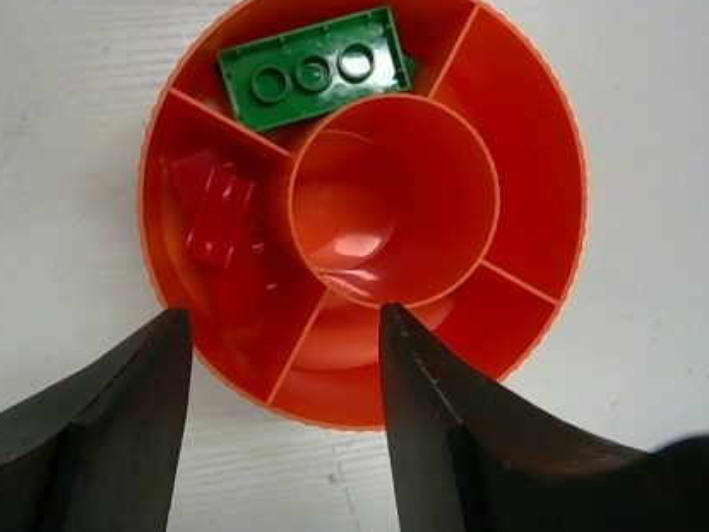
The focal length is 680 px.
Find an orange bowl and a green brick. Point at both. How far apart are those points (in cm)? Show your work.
Orange bowl: pixel (432, 197), depth ~ 24.6 cm
Green brick: pixel (298, 74), depth ~ 23.9 cm
Gap across the image ~ 6.5 cm
Depth gap = 24.6 - 23.9 = 0.7 cm
Straight-line distance = sqrt(gap across the image**2 + depth gap**2) = sqrt(6.5**2 + 0.7**2) = 6.5 cm
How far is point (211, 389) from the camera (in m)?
0.304
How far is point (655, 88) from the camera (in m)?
0.333
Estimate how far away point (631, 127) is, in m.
0.332
